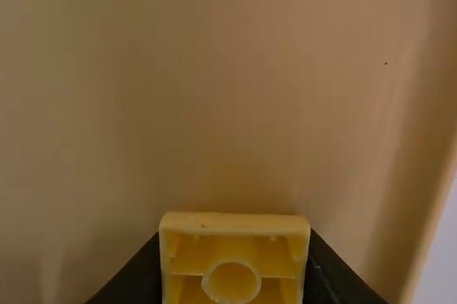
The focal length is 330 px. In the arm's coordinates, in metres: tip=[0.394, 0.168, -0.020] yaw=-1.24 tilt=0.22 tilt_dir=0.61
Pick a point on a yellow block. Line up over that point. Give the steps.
Yellow block: at (236, 250)
Spot straight below the gripper: (232, 244)
Gap right in the picture ≈ 0.002 m
Gap up in the picture ≈ 0.010 m
Picture right, in the arm's axes = (cos(yaw), sin(yaw)) = (cos(-1.24), sin(-1.24)) = (0.325, -0.946)
Picture up, in the arm's axes = (-sin(yaw), cos(yaw)) = (0.946, 0.325)
Move = gap right * picture right + gap up * picture up = 0.002 * (0.325, -0.946) + 0.010 * (0.946, 0.325) = (0.010, 0.001) m
Target = tip + move = (0.394, 0.168) + (0.010, 0.001) = (0.404, 0.169) m
Distance to move = sqrt(0.010^2 + 0.001^2) = 0.010 m
Lined up to begin with (within 0.02 m)? 0.010 < 0.02, so yes
